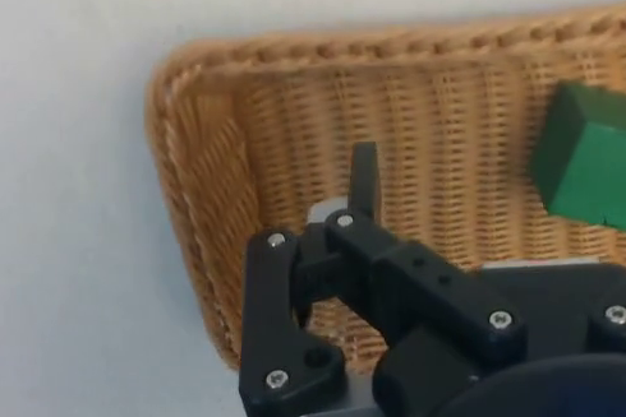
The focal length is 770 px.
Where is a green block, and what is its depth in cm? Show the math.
Position in the image: (593, 176)
Edges: (584, 221), (615, 91)
Apparent span = √((615 − 584)² + (221 − 91)²) = 134 px
True span ≈ 6.7 cm
Depth = focal length × true span ÷ apparent span = 770 × 6.7 ÷ 134 = 38.5 cm
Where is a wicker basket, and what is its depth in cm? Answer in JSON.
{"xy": [380, 42], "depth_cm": 31.9}
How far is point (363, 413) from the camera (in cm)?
14.5
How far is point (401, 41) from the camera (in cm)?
31.9
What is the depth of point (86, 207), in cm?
42.5
